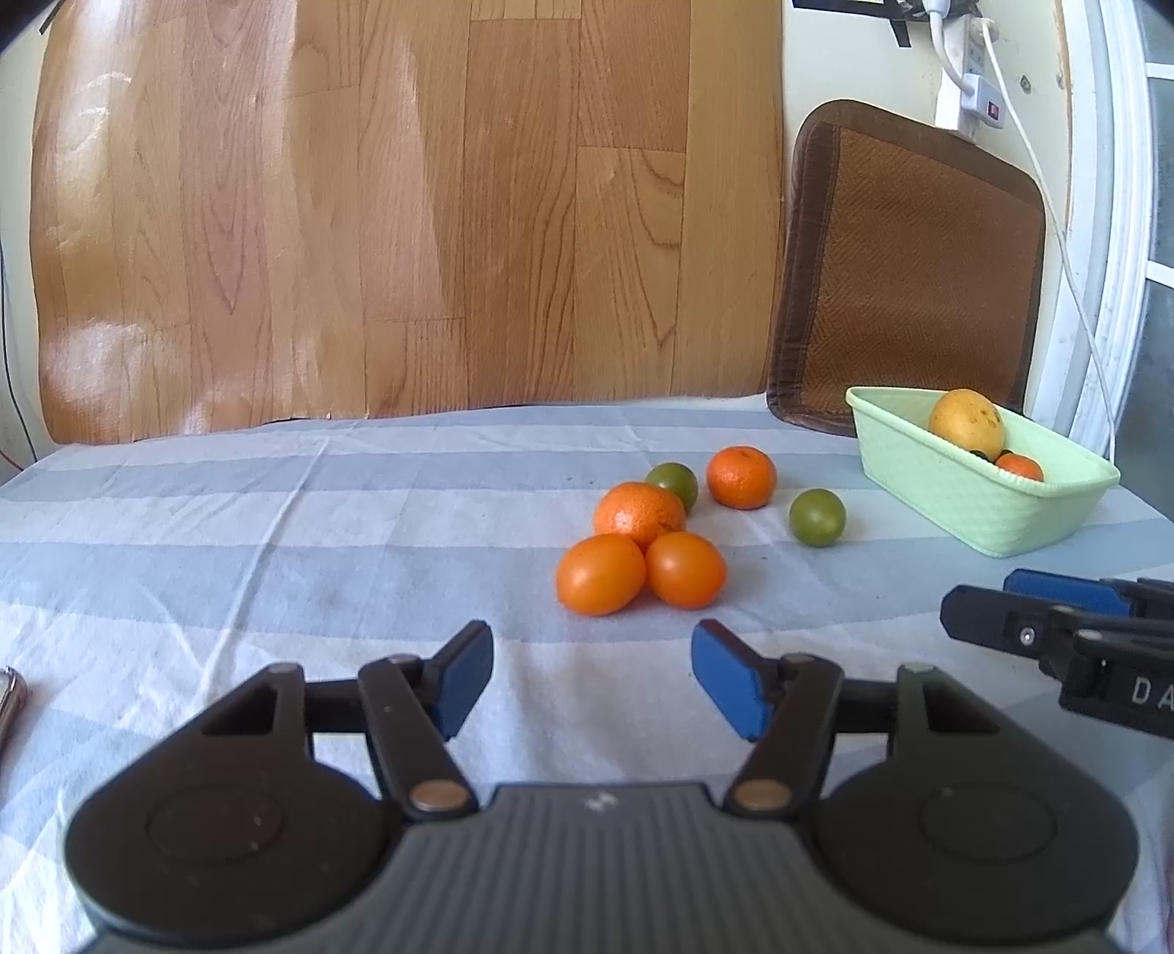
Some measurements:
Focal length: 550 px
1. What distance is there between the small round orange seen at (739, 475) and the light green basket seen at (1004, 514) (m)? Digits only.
0.149
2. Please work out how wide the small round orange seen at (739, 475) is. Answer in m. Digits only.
0.038
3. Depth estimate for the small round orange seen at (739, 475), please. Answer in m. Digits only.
0.279
